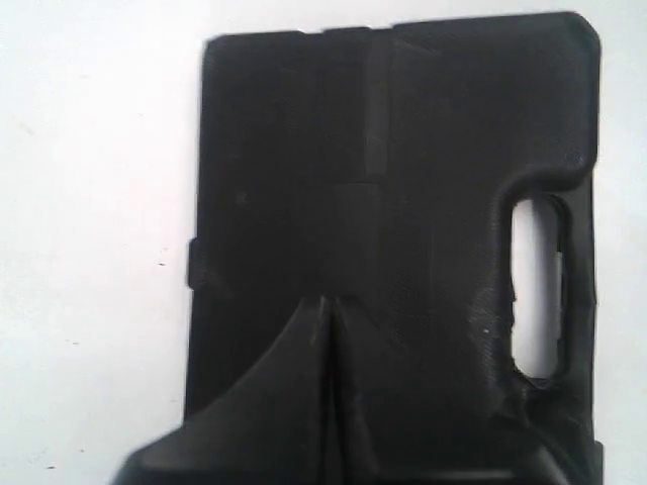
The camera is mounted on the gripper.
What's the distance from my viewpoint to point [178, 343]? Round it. 35 centimeters
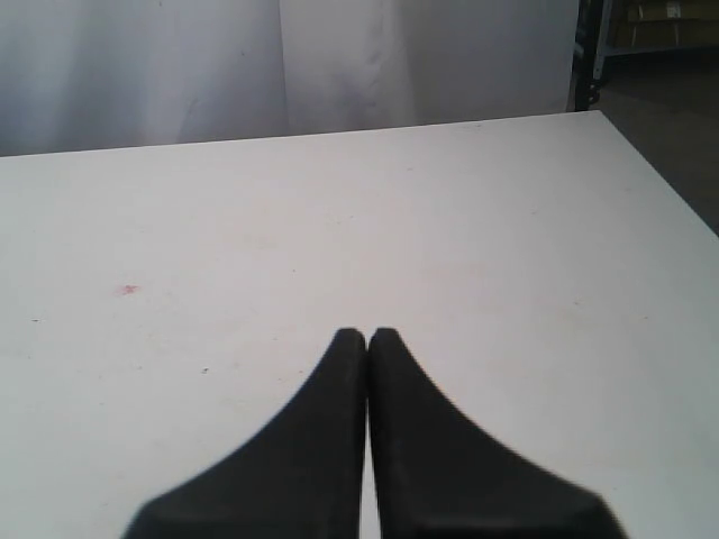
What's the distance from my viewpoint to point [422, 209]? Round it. 52 centimeters
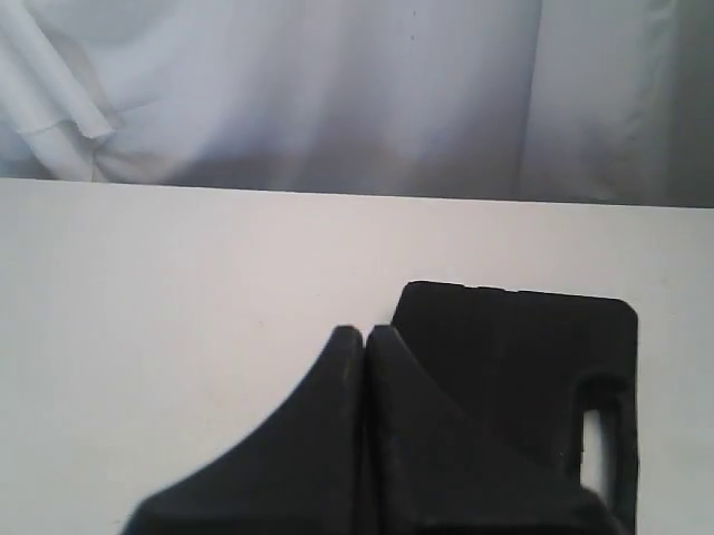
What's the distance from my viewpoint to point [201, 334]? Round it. 64 centimeters
